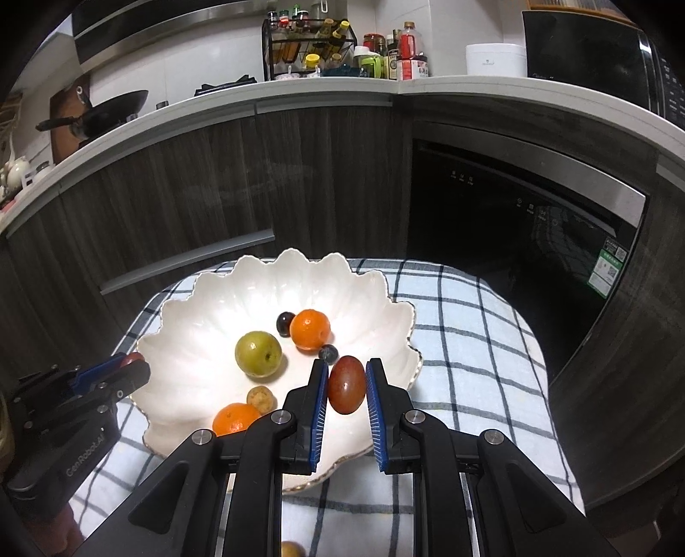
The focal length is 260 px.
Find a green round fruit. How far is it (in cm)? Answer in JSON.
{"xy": [257, 348], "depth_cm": 24.0}
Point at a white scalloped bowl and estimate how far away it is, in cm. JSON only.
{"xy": [196, 375], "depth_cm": 25.3}
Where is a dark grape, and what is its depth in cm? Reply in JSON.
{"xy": [284, 320], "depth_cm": 29.7}
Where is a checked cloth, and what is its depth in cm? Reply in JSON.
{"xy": [483, 375], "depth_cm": 24.8}
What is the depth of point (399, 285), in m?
0.379
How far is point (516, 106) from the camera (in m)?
0.299
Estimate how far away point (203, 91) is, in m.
0.520
